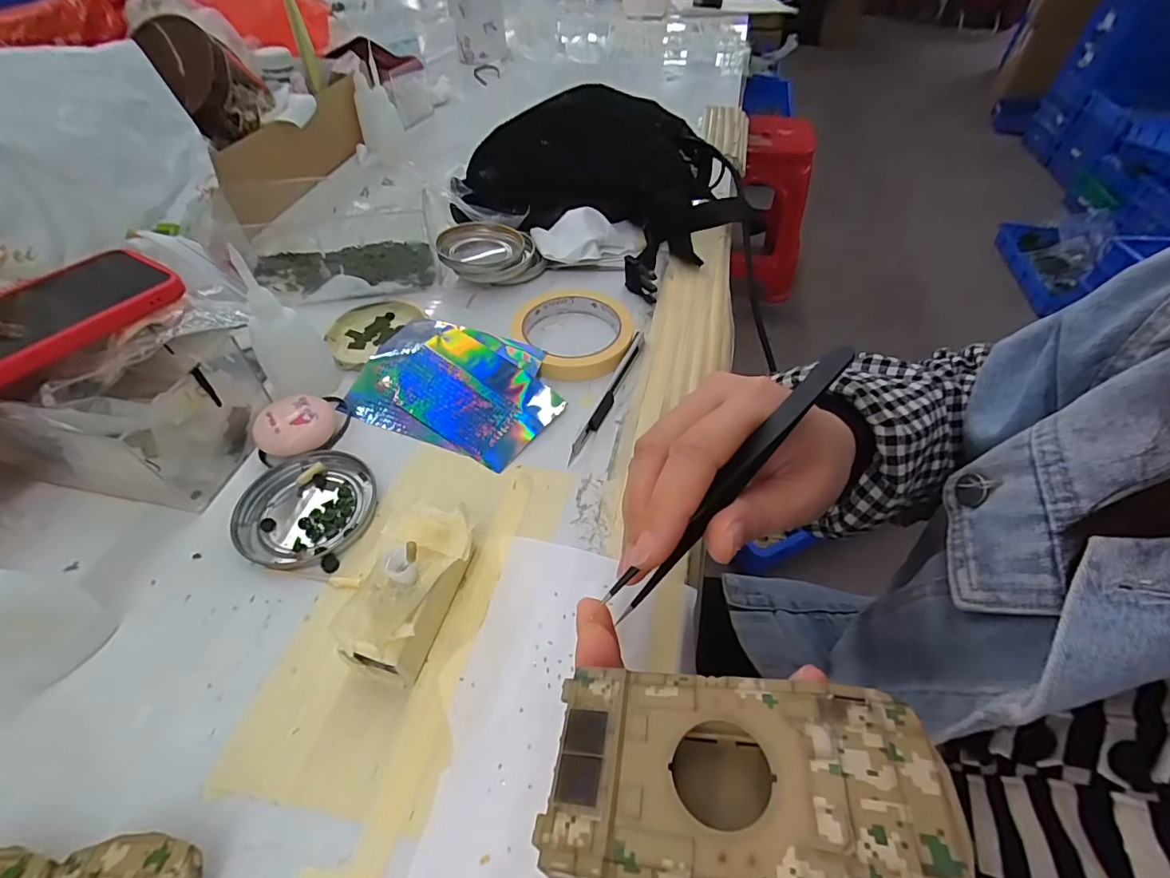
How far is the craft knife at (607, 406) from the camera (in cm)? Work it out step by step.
Opposite edges: (644, 335), (568, 466)
Real size across the line of sight ≈ 11.1 cm
Size in pixels = √((644 − 568)² + (466 − 335)²) = 151 px
Focal length ≈ 500 px
Distance from the camera = focal length × real size ÷ size in pixels = 500 × 11.1 ÷ 151 = 36.8 cm
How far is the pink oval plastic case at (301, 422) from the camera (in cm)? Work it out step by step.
Opposite edges: (251, 436), (339, 413)
Real size across the line of sight ≈ 6.0 cm
Size in pixels = √((339 − 251)² + (436 − 413)²) = 91 px
Distance from the camera = focal length × real size ÷ size in pixels = 500 × 6.0 ÷ 91 = 33.0 cm
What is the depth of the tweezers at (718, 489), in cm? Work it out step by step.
Opposite edges: (850, 347), (615, 609)
Real size across the line of sight ≈ 12.9 cm
Size in pixels = √((850 − 615)² + (609 − 347)²) = 352 px
Distance from the camera = focal length × real size ÷ size in pixels = 500 × 12.9 ÷ 352 = 18.3 cm
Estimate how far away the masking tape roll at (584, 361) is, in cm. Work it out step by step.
Opposite edges: (511, 334), (635, 334)
Real size across the line of sight ≈ 10.1 cm
Size in pixels = 635 − 511 = 124 px
Distance from the camera = focal length × real size ÷ size in pixels = 500 × 10.1 ÷ 124 = 40.7 cm
